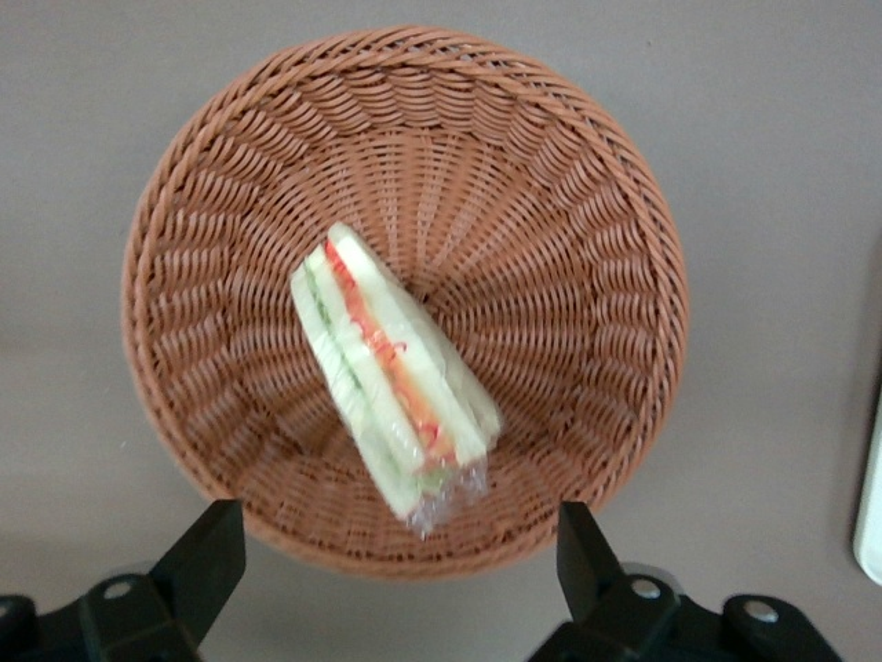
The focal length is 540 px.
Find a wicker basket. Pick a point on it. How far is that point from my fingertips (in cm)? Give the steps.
Where the fingertips would meet: at (405, 509), depth ≈ 16.3 cm
Wicker basket: at (510, 203), depth ≈ 29.9 cm
Ahead = object depth - fingertip depth = 29.9 - 16.3 = 13.6 cm
Right of the fingertips ≈ 4.9 cm
Down from the fingertips ≈ -12.8 cm
Distance = sqrt(ahead^2 + right^2 + down^2) = sqrt(13.6^2 + 4.9^2 + (-12.8)^2) = 19.3 cm
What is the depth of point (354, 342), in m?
0.252
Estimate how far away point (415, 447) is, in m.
0.219
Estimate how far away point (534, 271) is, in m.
0.306
